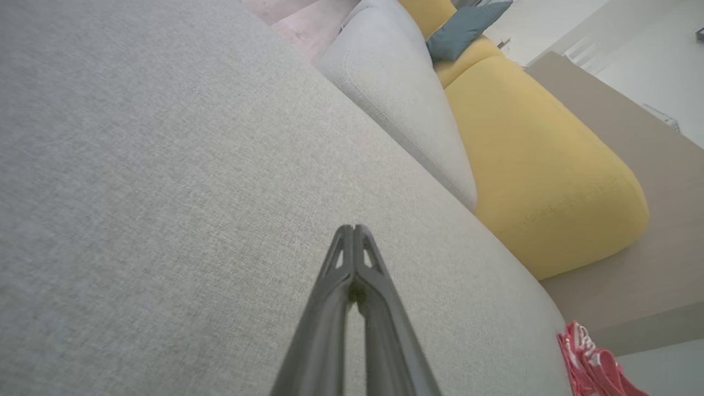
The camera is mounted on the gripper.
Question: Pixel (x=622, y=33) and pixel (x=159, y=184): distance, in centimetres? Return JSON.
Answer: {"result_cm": 229.3}

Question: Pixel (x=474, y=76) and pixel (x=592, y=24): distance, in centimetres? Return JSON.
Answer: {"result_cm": 79.8}

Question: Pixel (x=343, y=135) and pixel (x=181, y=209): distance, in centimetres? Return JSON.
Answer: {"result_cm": 20.7}

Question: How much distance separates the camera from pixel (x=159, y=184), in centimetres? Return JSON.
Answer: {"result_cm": 15.3}

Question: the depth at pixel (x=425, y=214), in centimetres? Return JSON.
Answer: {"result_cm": 35.6}

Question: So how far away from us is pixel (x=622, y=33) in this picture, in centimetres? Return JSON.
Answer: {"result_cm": 141.3}

